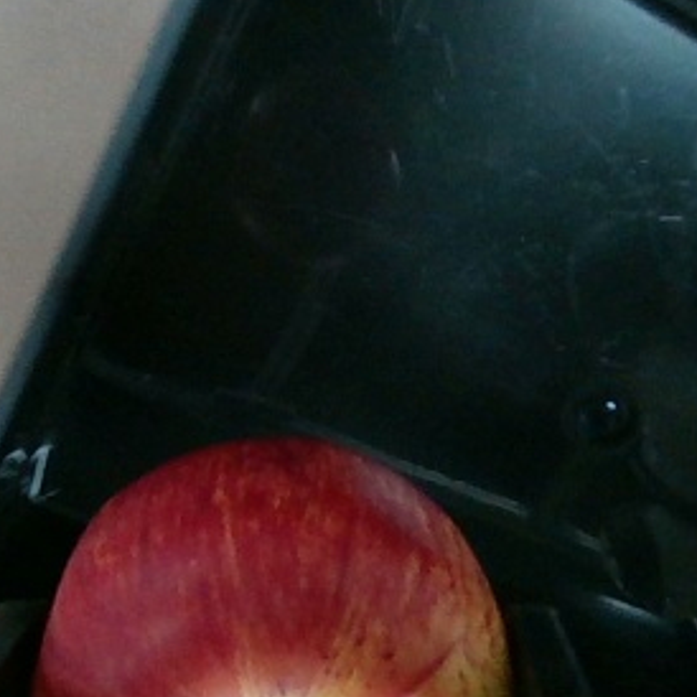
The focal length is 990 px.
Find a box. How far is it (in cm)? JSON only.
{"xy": [586, 268], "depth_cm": 27.7}
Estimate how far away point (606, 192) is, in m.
0.27
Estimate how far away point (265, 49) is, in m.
0.25
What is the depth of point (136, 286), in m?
0.28
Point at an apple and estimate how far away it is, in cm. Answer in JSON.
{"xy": [273, 680], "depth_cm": 13.0}
